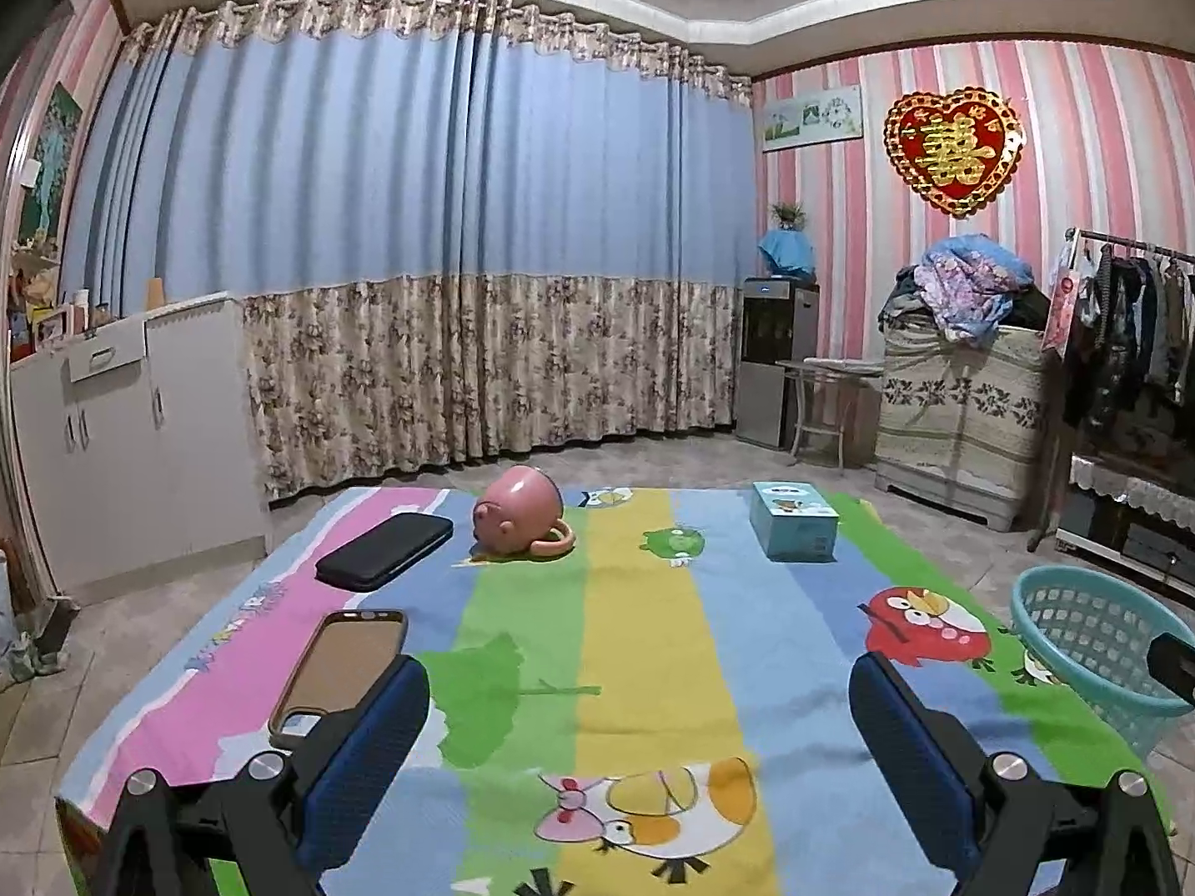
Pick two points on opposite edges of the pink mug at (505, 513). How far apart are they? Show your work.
Real size ≈ 9.1 cm
Endpoints: (472, 513), (564, 513)
Size in the image = 564 − 472 = 92 px
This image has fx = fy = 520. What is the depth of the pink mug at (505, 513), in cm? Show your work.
Distance from the camera = focal length × real size ÷ size in the image = 520 × 9.1 ÷ 92 = 51.4 cm
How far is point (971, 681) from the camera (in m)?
0.299
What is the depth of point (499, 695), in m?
0.304
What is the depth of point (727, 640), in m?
0.369
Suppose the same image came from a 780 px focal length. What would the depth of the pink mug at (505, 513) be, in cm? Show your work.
Distance from the camera = focal length × real size ÷ size in the image = 780 × 9.1 ÷ 92 = 77.2 cm
